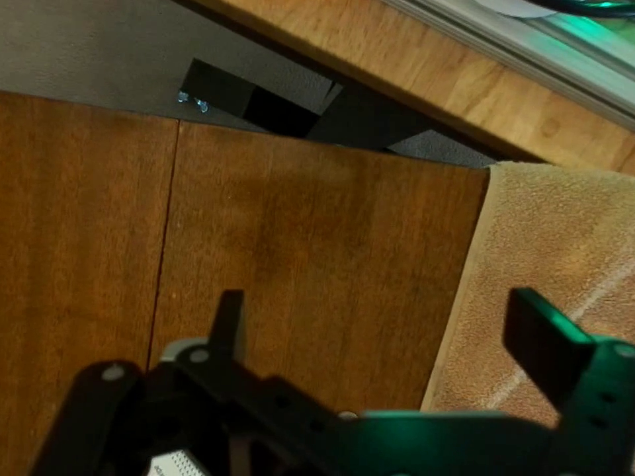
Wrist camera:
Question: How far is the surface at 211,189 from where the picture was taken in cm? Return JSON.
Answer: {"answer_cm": 33.5}

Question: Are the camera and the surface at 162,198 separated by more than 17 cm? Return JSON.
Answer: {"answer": true}

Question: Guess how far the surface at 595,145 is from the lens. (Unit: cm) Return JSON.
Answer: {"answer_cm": 37.2}

